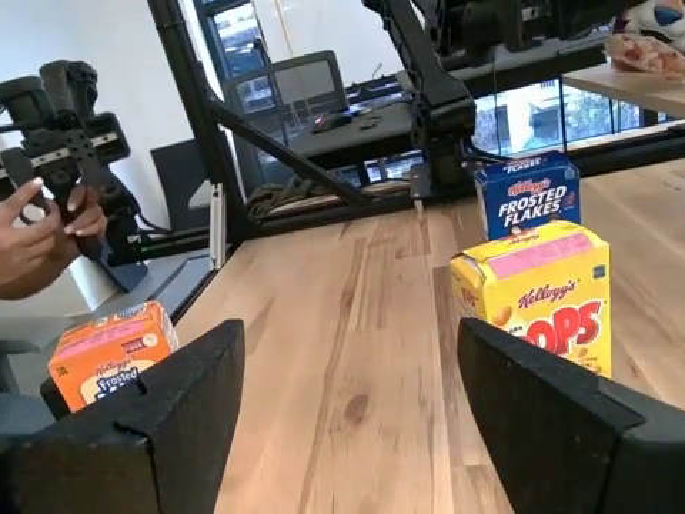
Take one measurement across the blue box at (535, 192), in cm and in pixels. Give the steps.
True span ≈ 7.7 cm
Opposite edges: (480, 203), (578, 185)
Span in the image = √((578 - 480)² + (203 - 185)²) = 100 px
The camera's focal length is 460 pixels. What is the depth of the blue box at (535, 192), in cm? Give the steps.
Distance = focal length × true span / span in the image = 460 × 7.7 / 100 = 35.4 cm
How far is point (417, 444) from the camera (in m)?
0.308
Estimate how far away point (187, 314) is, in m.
0.595
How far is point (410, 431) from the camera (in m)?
0.320
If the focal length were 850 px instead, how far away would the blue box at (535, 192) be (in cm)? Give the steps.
Distance = focal length × true span / span in the image = 850 × 7.7 / 100 = 65.5 cm
